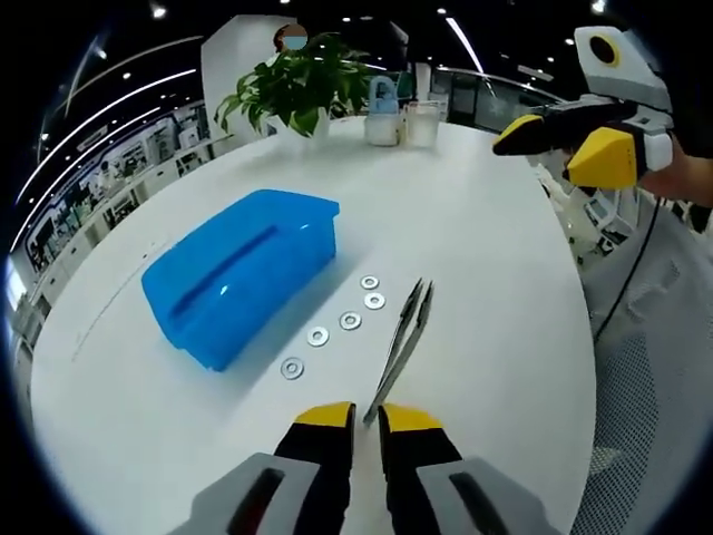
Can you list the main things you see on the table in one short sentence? There is a blue plastic bin, five washers, a pair of tweezers, a potted plant and a couple of containers at the back.
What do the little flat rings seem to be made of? They seem to be made of shiny metal.
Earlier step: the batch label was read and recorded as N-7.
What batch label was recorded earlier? It was N-7.
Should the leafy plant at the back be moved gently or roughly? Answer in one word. Gently
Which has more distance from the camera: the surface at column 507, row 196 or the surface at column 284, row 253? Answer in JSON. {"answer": "surface at column 507, row 196"}
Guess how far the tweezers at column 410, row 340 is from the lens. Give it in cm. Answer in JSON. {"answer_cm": 15.9}
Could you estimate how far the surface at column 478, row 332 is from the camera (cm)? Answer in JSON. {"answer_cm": 16.4}
